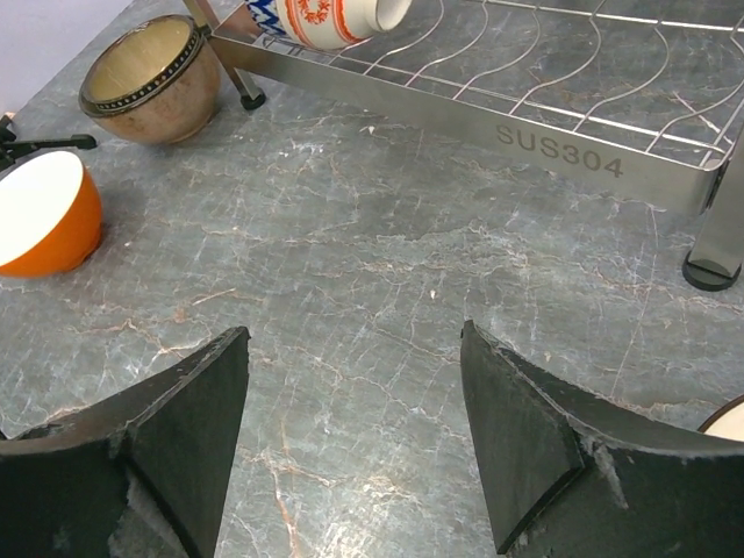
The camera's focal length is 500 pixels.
[request] Euclidean distance, fingertips → the brown bowl @ (x=150, y=84)? Report lengths in centimeters.
[reply] 34.6
